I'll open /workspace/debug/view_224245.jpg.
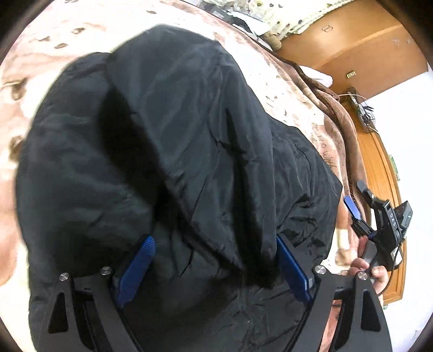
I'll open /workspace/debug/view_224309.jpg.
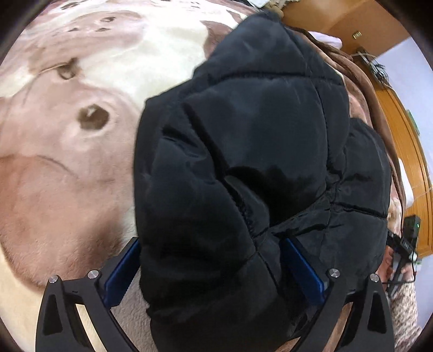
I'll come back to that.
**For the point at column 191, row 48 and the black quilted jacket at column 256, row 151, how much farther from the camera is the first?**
roughly 110 mm

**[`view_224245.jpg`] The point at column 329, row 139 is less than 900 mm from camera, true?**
yes

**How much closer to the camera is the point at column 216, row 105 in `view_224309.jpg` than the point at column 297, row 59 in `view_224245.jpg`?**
814 mm

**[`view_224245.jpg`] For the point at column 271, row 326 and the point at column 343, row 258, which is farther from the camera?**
the point at column 343, row 258

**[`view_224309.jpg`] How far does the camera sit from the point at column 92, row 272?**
roughly 61 mm

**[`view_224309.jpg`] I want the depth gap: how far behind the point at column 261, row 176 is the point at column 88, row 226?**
roughly 21 mm

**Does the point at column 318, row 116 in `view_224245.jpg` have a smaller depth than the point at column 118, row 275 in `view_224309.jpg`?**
no

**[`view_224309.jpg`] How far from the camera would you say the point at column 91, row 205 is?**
roughly 104 mm

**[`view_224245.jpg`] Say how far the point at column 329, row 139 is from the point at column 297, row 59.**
roughly 905 mm

